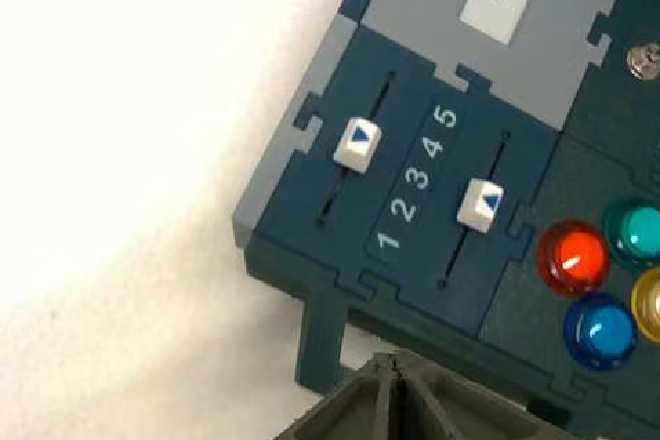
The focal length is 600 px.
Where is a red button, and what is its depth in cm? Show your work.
Pixel: (573, 253)
Opposite edges: (562, 222), (582, 292)
Size in pixels = √((582 - 562)² + (292 - 222)²) = 73 px
Real size ≈ 3.1 cm
Depth = focal length · real size / size in pixels = 600 · 3.1 / 73 = 25.5 cm
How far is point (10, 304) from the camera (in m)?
0.30
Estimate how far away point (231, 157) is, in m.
0.33
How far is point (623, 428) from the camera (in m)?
0.26
